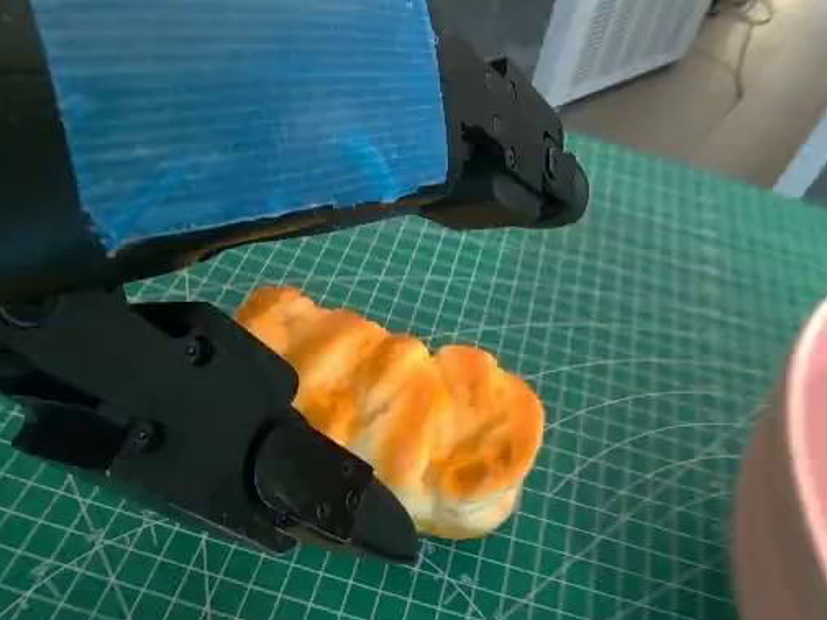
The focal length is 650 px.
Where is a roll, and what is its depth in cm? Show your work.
Pixel: (411, 409)
Edges: (323, 307), (518, 502)
Span in the image = sqrt((518 - 323)^2 + (502 - 307)^2) = 276 px
Real span: about 9.0 cm
Depth = focal length * real span / span in the image = 650 * 9.0 / 276 = 21.2 cm
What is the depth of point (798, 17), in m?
2.055
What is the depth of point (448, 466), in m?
0.193
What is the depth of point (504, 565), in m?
0.211
